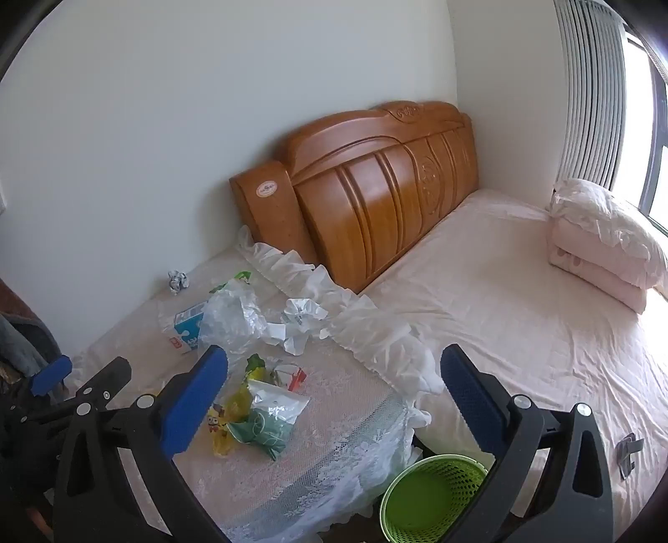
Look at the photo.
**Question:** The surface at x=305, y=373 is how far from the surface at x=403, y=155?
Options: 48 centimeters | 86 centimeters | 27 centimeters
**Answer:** 86 centimeters

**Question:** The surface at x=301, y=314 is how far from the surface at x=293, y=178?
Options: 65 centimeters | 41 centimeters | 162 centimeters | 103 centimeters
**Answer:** 41 centimeters

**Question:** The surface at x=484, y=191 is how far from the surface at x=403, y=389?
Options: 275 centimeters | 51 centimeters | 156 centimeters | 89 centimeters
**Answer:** 156 centimeters

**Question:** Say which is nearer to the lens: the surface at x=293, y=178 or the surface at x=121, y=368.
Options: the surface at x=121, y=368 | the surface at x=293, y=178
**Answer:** the surface at x=121, y=368

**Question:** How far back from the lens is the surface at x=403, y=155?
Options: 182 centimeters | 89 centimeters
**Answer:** 89 centimeters

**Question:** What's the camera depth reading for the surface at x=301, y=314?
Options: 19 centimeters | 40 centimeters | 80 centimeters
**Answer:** 40 centimeters

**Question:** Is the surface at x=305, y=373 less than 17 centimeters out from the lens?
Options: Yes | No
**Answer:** No

